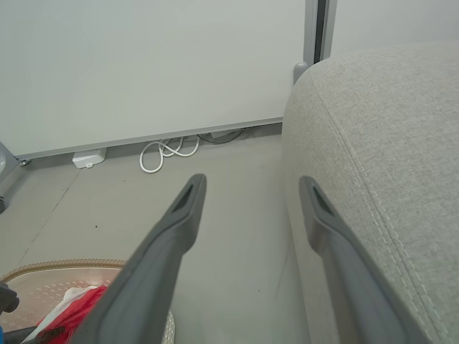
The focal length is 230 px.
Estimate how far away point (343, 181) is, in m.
0.20
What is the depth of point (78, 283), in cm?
37.0
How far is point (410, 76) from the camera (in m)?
0.24
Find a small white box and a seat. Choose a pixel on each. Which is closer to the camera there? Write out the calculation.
Small white box: at (89, 158), depth ≈ 74.8 cm
Seat: at (428, 143), depth ≈ 17.3 cm
Compare the depths: 17.3 < 74.8
Closer to the camera: seat
